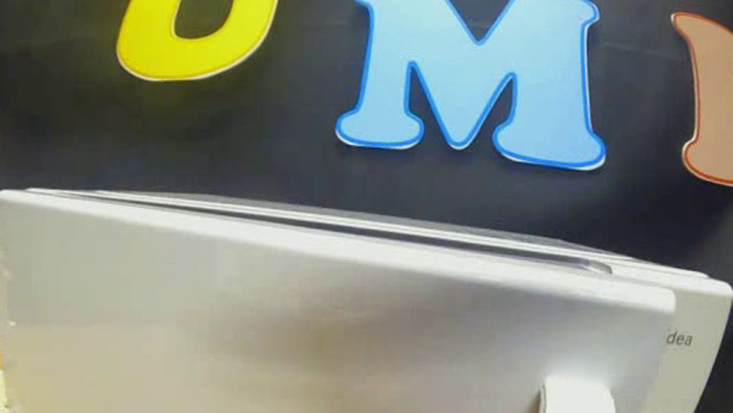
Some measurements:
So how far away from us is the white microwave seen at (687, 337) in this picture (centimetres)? The photo places the white microwave seen at (687, 337) at a depth of 15.8 centimeters.
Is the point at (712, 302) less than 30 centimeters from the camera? yes
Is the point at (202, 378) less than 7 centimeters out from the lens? no
